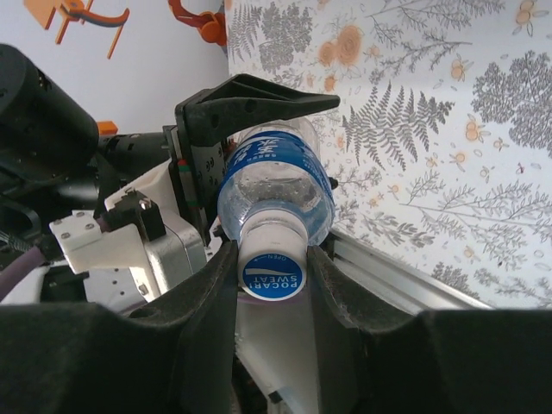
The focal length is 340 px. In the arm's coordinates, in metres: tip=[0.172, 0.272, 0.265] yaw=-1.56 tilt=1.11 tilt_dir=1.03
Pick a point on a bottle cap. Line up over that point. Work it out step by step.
Bottle cap: at (272, 269)
Spot straight below the gripper: (549, 171)
Gap right in the picture ≈ 0.014 m, after correcting for the viewing angle (in raw pixels, the point is left of the landing spot)
Gap up in the picture ≈ 0.001 m
Picture right, in the arm's axes = (cos(yaw), sin(yaw)) = (cos(-1.56), sin(-1.56)) = (0.011, -1.000)
Picture up, in the arm's axes = (-sin(yaw), cos(yaw)) = (1.000, 0.011)
Move = gap right × picture right + gap up × picture up = 0.014 × (0.011, -1.000) + 0.001 × (1.000, 0.011) = (0.001, -0.014) m
New position = tip + move = (0.172, 0.272) + (0.001, -0.014) = (0.173, 0.258) m
Length of the move = √(0.001² + (-0.014)²) = 0.014 m
Lined up before moving (within 0.02 m)? 0.014 < 0.02, so yes
